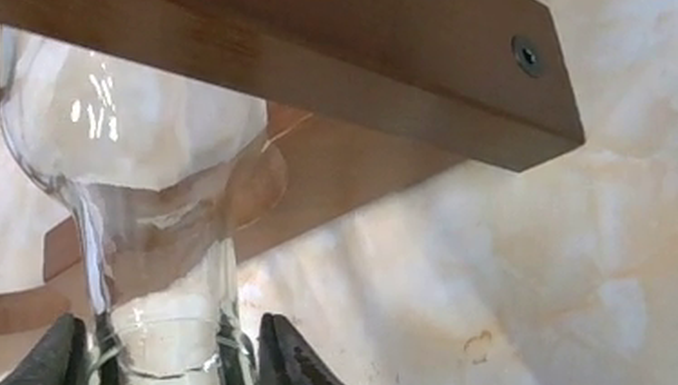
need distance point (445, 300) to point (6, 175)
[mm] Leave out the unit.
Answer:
252
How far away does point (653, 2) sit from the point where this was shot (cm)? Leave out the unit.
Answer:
14.6
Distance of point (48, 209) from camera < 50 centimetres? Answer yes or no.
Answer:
Yes.
